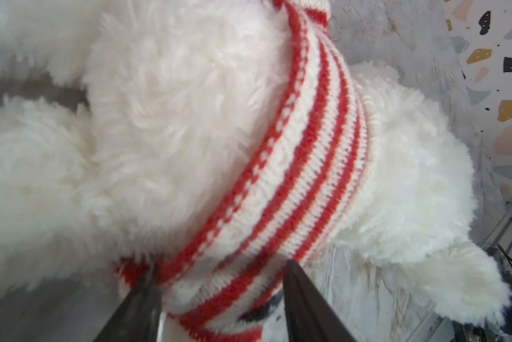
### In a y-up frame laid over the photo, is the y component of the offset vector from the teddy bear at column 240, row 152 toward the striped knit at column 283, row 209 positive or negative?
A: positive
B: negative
B

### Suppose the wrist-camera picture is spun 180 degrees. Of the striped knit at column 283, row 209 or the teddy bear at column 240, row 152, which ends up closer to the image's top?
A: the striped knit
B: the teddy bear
A

